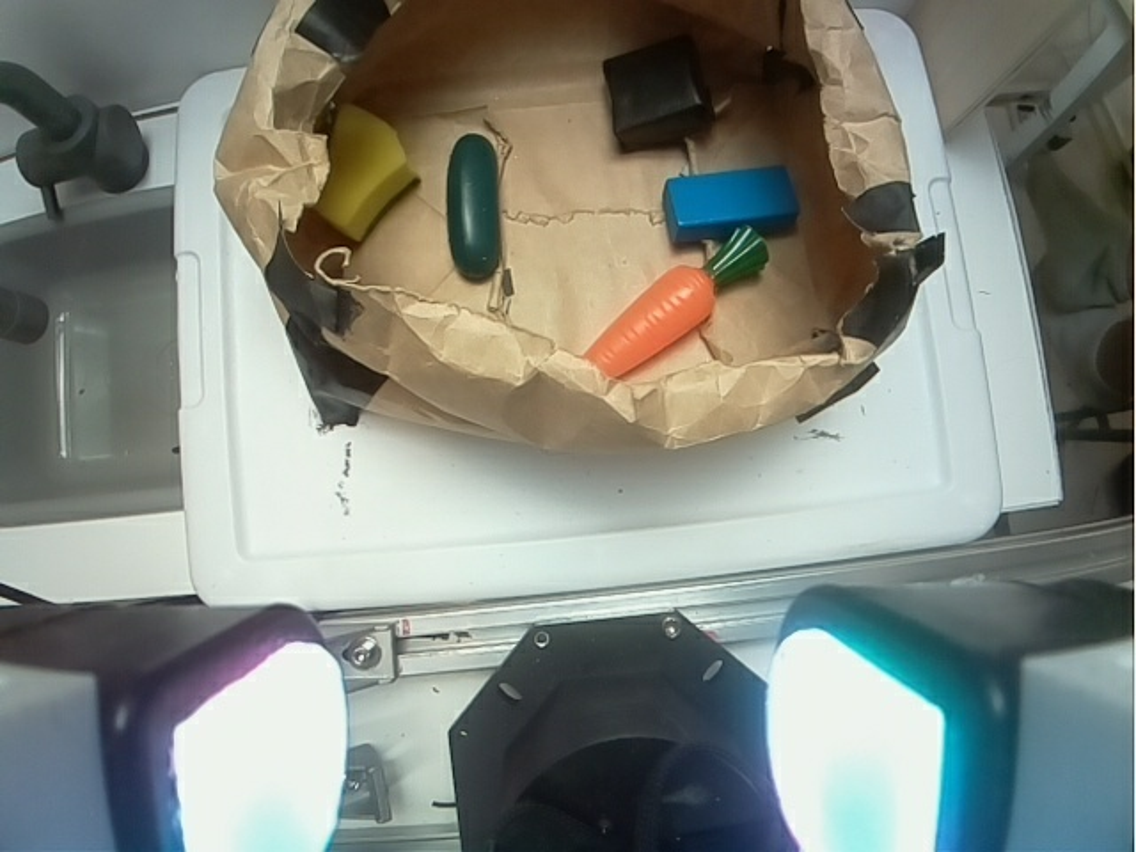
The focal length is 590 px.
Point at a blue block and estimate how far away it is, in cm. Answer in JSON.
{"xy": [707, 205], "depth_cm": 29.7}
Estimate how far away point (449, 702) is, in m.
0.306
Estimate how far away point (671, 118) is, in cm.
30.2
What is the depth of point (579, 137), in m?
0.319
